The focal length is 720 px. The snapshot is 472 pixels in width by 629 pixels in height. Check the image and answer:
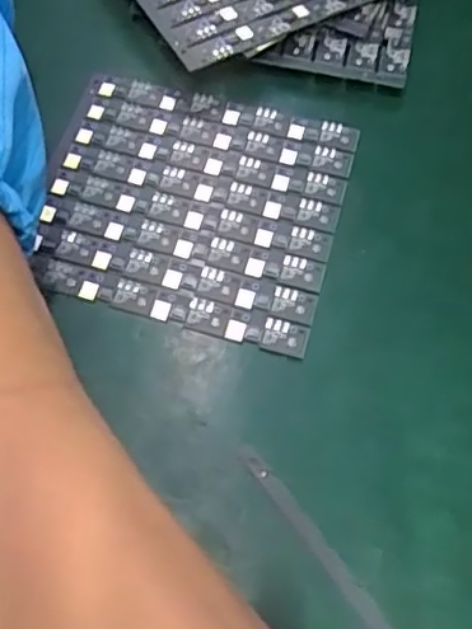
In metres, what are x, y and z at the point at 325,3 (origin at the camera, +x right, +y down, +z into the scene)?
(0.034, -0.120, 0.276)

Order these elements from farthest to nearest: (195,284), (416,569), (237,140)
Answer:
(237,140)
(195,284)
(416,569)

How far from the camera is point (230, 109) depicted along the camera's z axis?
0.893 feet

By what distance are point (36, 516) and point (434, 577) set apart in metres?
0.124

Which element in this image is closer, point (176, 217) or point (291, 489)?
point (291, 489)

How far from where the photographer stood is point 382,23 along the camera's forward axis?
0.284 meters

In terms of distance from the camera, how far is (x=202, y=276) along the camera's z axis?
24.1 cm

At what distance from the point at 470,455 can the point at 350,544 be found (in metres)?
0.046

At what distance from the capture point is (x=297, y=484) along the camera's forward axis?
8.44 inches

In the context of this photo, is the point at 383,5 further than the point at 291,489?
Yes

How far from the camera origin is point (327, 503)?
21.3cm

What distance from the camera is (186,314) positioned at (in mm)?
235

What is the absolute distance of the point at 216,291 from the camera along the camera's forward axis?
0.784 feet

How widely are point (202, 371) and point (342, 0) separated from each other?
0.522ft

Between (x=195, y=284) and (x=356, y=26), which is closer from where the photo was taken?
(x=195, y=284)

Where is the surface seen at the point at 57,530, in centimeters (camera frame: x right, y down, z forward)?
(-3.2, 3.9, 13.1)

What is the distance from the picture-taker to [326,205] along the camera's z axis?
256 millimetres

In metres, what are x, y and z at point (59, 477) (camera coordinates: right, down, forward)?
(-0.033, 0.031, 0.136)

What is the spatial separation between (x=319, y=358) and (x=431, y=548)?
0.204ft

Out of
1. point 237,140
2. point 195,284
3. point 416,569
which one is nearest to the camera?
point 416,569

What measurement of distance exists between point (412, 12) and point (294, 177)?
0.296 feet

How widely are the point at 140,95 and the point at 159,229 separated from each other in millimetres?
62

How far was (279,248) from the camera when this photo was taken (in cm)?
24.7
